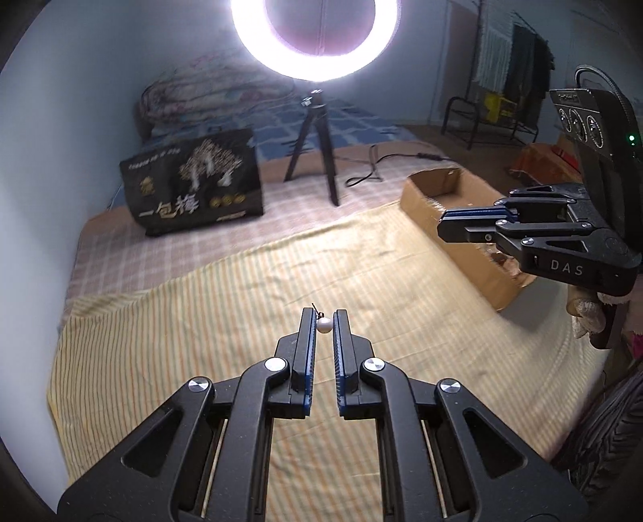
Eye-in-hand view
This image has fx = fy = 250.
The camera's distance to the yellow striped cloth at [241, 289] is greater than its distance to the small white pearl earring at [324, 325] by 182 mm.
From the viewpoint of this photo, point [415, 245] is 364 mm away.
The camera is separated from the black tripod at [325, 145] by 396 mm.
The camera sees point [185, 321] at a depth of 265 mm.
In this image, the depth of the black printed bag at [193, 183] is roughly 340 mm.
